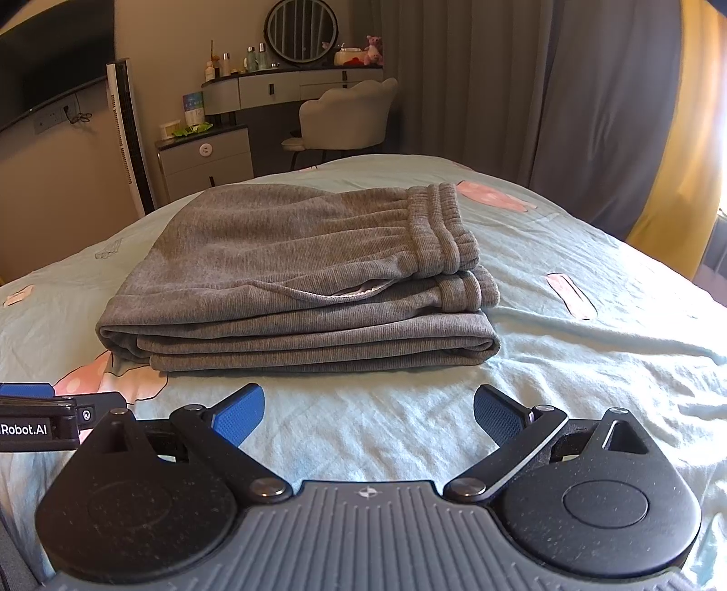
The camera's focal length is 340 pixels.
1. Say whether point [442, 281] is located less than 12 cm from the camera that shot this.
no
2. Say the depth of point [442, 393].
approximately 23.1 cm
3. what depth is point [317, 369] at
approximately 24.7 cm
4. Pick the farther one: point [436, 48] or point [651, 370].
point [436, 48]
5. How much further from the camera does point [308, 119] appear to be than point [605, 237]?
approximately 83.4 cm
